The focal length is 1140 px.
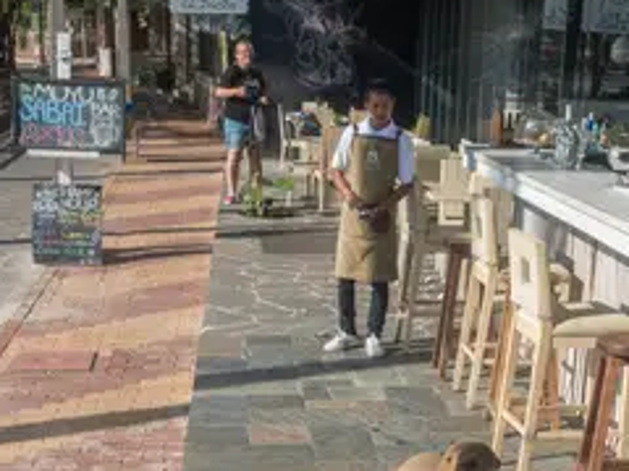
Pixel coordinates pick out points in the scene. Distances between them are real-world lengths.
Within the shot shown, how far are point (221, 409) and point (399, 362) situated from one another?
1349 mm

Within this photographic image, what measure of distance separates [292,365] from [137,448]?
1210 mm

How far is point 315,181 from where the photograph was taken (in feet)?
43.7

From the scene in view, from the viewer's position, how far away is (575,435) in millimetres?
4730

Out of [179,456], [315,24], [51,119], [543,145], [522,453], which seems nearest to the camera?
[522,453]

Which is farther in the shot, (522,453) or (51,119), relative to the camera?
(51,119)

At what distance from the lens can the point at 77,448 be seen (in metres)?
5.91

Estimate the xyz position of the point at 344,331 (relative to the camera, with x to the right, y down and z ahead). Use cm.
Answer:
(19, 60, 710)

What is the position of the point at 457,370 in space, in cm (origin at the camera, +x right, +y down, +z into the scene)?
(79, 75, 622)

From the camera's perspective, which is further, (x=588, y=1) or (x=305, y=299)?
(x=588, y=1)

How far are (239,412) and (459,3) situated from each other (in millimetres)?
13738

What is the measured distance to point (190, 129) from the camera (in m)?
23.7

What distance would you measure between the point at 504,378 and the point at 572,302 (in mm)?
785

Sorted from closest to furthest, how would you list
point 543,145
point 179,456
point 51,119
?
point 179,456 → point 543,145 → point 51,119

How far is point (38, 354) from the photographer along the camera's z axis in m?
7.66

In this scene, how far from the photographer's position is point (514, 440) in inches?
218

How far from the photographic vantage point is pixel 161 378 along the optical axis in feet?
23.2

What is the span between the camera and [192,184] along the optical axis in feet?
51.8

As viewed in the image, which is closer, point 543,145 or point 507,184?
point 507,184

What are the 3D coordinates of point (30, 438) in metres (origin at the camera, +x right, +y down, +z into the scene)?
(-1.50, 1.08, 6.10)

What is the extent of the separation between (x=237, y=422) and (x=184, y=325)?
266 centimetres

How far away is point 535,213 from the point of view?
674cm

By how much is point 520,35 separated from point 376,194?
8701 millimetres
